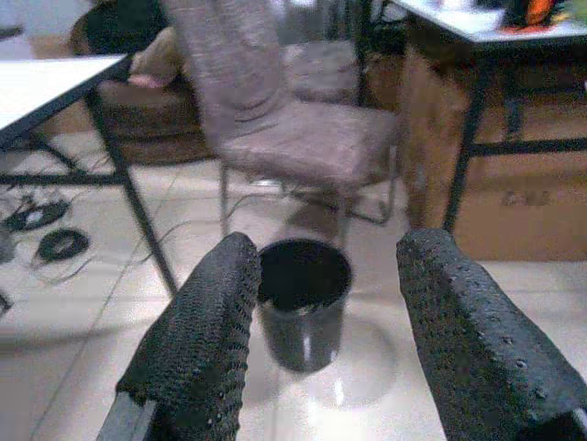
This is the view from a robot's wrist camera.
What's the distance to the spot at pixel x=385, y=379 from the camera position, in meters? 0.900 m
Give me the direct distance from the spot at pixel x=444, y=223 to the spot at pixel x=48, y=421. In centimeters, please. 104.3 cm
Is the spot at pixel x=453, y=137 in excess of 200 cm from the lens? nope
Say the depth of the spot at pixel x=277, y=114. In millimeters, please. 1160 mm
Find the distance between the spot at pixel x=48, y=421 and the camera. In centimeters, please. 87.6 cm
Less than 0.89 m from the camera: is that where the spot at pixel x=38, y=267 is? nope
